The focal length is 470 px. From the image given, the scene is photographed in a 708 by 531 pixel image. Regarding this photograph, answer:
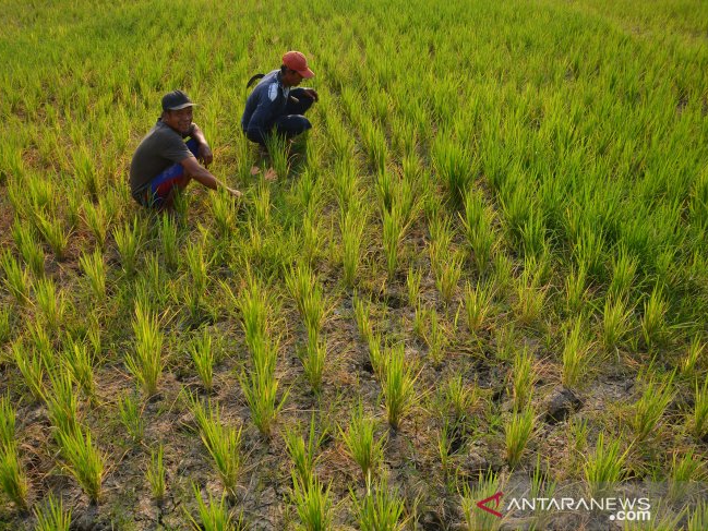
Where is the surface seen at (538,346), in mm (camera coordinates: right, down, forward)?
(736, 323, 1885)

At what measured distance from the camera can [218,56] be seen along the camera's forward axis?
194 inches

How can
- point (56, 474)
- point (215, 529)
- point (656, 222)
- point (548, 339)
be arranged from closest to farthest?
point (215, 529) < point (56, 474) < point (548, 339) < point (656, 222)

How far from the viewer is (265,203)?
2602 millimetres

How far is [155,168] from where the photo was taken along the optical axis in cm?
265

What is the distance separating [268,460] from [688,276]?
6.17ft

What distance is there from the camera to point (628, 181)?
255cm

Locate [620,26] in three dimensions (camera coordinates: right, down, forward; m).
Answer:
(3.59, -3.22, 6.37)

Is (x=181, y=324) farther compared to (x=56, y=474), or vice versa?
(x=181, y=324)

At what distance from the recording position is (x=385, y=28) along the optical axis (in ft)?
20.4

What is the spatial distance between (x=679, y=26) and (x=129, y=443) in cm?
838

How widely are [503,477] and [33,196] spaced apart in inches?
109

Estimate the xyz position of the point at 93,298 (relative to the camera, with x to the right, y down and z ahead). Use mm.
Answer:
(-1209, 152, 2165)

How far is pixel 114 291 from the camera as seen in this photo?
223 cm

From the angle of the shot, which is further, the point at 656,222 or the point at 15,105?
the point at 15,105

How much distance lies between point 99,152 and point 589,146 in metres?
3.26

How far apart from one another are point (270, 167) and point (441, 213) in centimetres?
124

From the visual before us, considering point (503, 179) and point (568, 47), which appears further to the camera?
point (568, 47)

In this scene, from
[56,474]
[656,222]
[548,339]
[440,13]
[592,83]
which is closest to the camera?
[56,474]

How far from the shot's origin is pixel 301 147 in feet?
11.1

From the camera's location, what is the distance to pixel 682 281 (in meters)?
2.03

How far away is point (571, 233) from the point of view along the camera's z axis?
90.1 inches

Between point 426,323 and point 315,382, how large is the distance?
1.79 feet
